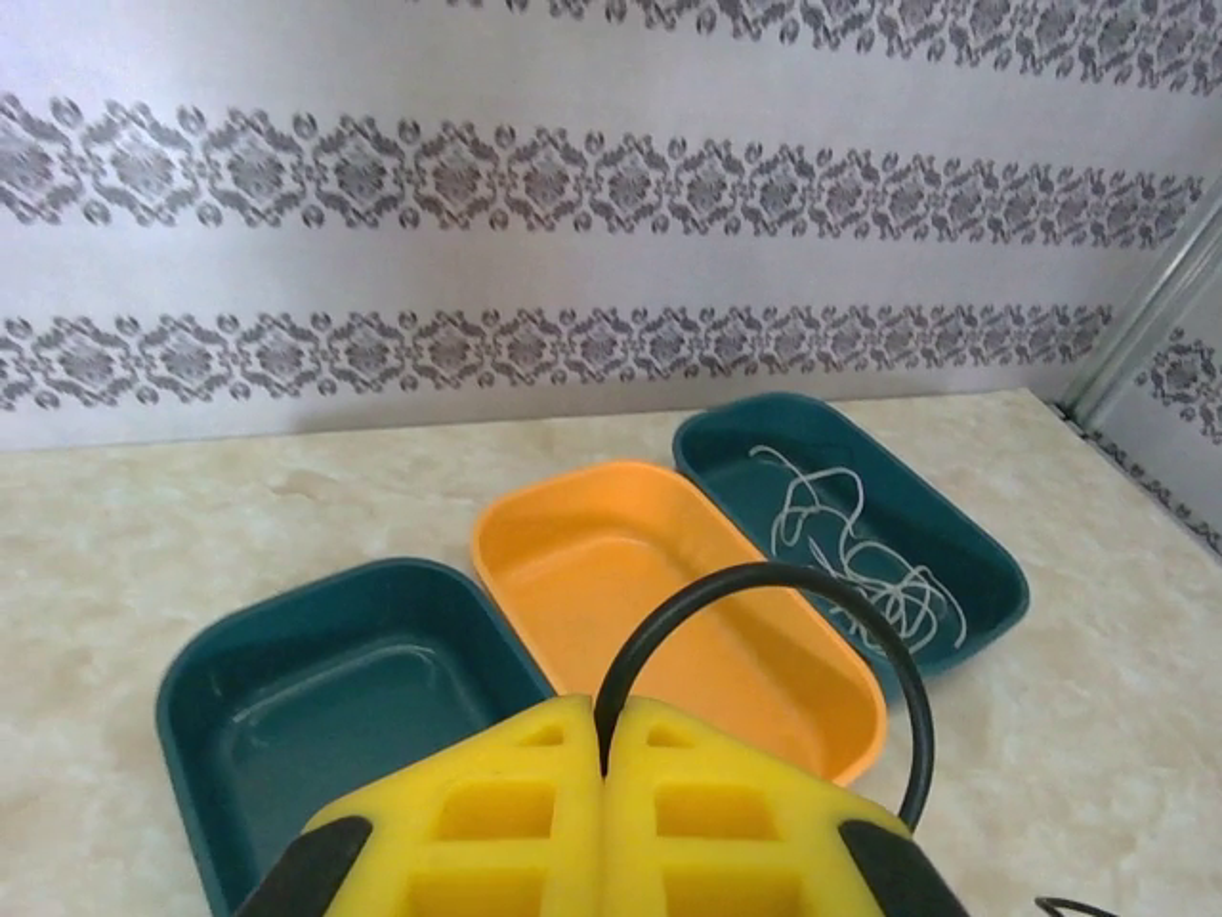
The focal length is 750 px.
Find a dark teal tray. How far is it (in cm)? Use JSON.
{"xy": [337, 682], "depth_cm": 42.7}
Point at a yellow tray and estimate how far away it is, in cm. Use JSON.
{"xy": [579, 553], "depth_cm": 52.6}
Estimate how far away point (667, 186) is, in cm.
53.1
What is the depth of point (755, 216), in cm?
56.8
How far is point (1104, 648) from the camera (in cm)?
54.8
